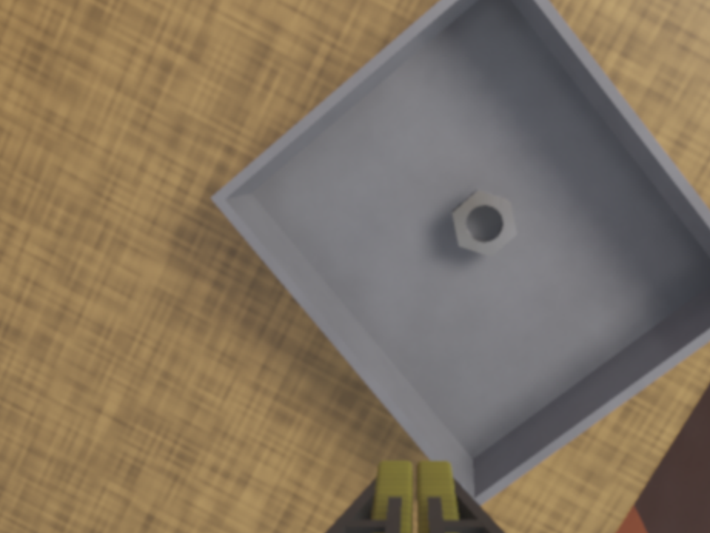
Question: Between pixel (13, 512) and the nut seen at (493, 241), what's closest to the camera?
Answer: The nut seen at (493, 241)

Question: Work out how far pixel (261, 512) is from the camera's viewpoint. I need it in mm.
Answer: About 460 millimetres

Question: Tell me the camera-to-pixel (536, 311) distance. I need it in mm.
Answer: About 413 millimetres

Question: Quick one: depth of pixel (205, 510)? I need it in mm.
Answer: About 465 millimetres

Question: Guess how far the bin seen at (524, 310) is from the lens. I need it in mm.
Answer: About 414 millimetres

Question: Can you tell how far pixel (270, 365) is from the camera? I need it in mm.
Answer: About 443 millimetres

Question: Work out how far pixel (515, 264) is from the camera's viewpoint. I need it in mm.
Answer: About 410 millimetres

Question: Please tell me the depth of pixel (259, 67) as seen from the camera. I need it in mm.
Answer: About 415 millimetres

